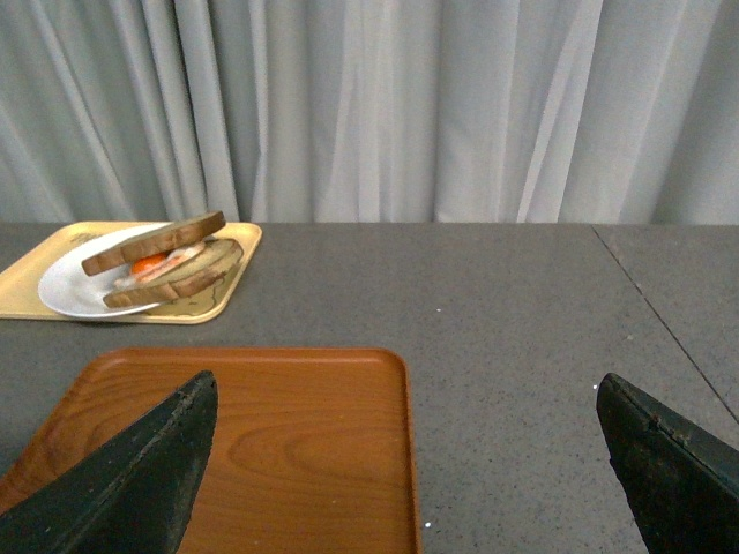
> How far away from the viewer does the point at (687, 76) sit (cm)?
58.4 centimeters
> From the camera's point of view, which is nearer: the point at (425, 76) or the point at (363, 350)?
the point at (363, 350)
> How much larger is the depth of the point at (657, 257) than that of the point at (39, 451) (cm)?
24.3 centimeters
> In three-dimensional space, how far apart are the point at (687, 76) and the point at (288, 238) (cm)?
57.0 centimeters
> The point at (268, 383) or the point at (288, 238), farther from camera?
the point at (288, 238)
